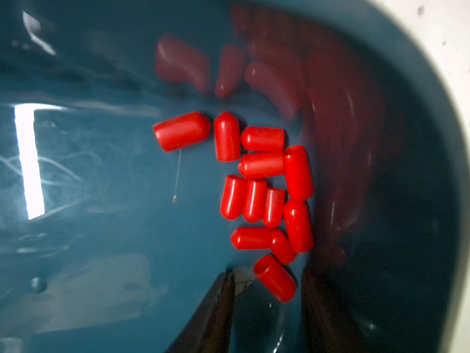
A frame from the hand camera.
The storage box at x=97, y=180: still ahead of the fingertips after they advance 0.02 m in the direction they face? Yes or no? No
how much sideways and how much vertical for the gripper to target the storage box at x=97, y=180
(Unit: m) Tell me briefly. Go 0.067 m to the left and 0.049 m up.
